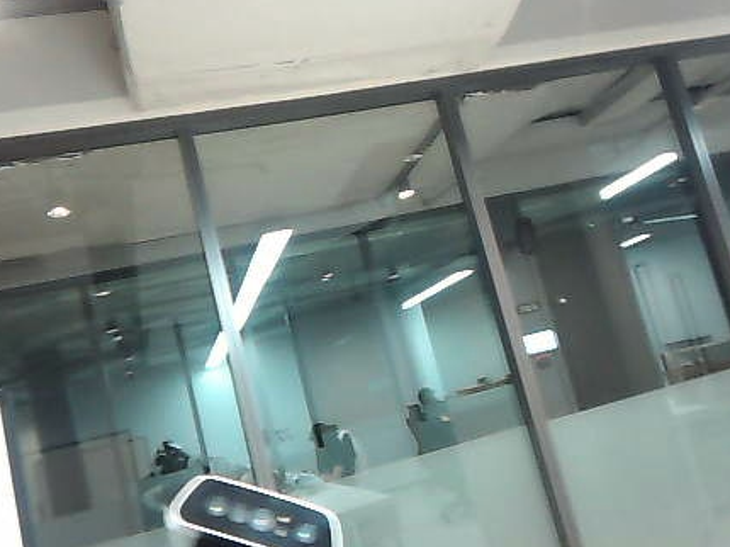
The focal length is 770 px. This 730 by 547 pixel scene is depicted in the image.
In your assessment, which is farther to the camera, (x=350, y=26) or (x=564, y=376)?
(x=564, y=376)

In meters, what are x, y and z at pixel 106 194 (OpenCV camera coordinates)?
(-1.055, -0.322, 3.142)

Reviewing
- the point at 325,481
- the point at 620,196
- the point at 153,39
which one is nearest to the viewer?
the point at 153,39

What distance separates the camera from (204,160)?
10.213ft

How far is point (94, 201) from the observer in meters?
3.159

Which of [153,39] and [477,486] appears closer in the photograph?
[153,39]

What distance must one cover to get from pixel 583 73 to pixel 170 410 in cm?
233.7

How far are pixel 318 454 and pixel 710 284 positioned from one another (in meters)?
1.953

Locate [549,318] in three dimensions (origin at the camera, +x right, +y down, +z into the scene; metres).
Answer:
(0.812, 0.199, 3.419)

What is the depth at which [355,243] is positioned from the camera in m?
3.451

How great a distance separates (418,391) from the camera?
10.841 ft

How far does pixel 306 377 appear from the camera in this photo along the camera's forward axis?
3.225 meters

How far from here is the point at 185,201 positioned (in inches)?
128.89

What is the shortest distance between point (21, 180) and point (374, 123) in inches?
56.06

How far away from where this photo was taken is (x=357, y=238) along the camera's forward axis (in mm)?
3461

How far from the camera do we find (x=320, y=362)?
128.22 inches

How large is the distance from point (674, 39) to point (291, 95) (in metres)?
1.778

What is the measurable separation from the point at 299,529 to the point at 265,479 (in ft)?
8.929

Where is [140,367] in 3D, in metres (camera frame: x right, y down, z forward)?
(-0.926, 0.388, 3.158)

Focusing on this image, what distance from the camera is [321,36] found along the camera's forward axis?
265.3 centimetres

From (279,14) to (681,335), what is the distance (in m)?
2.247

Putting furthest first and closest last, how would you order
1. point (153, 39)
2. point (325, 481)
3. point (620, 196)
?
point (620, 196) > point (325, 481) > point (153, 39)
